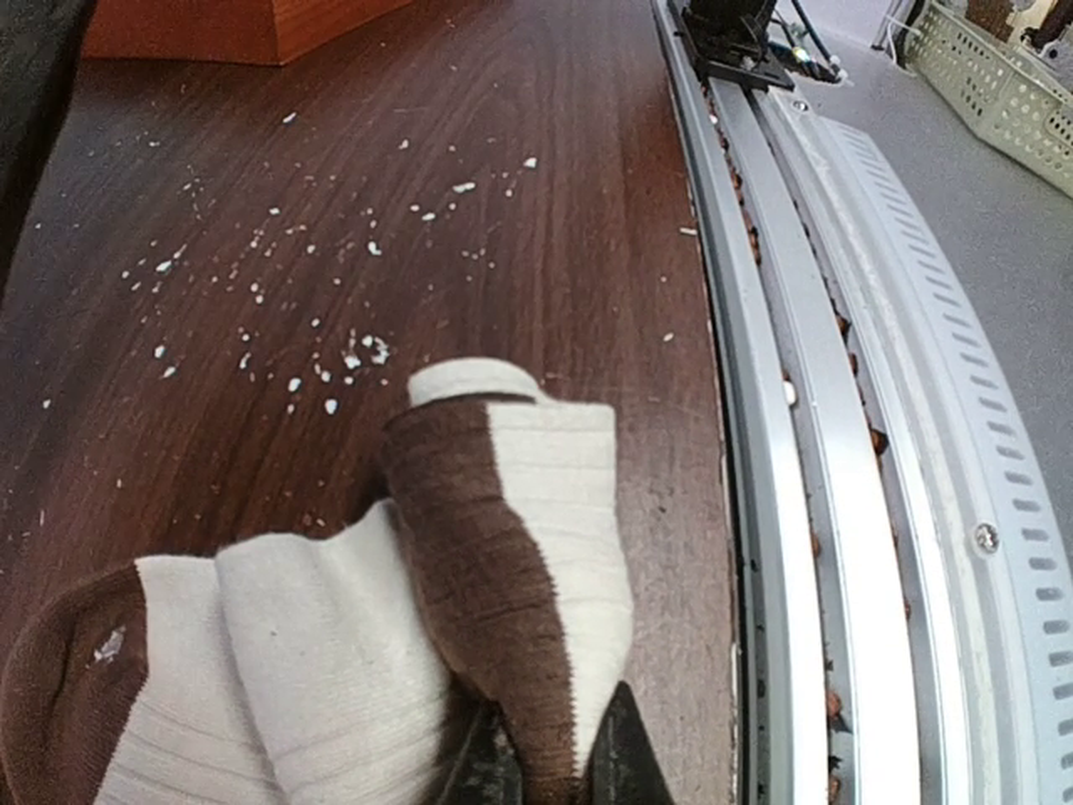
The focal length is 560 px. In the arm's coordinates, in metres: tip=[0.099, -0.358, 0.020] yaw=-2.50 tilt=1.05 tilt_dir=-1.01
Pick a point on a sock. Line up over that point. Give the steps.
Sock: pixel (500, 470)
Where the gripper would land: (557, 706)
Offset right in the picture ≈ -0.013 m
Offset up in the picture ≈ 0.036 m
Picture right, in the arm's axes = (cos(yaw), sin(yaw)) = (cos(-2.50), sin(-2.50)) = (-0.801, -0.598)
Picture up, in the arm's axes = (-sin(yaw), cos(yaw)) = (0.598, -0.801)
Move = offset right × picture right + offset up × picture up = -0.013 × (-0.801, -0.598) + 0.036 × (0.598, -0.801) = (0.032, -0.021) m
New position = tip + move = (0.099, -0.358) + (0.032, -0.021) = (0.131, -0.379) m
Distance to move = √(0.032² + (-0.021)²) = 0.038 m
Already lined up (within 0.02 m)? 0.038 ≥ 0.02, so no
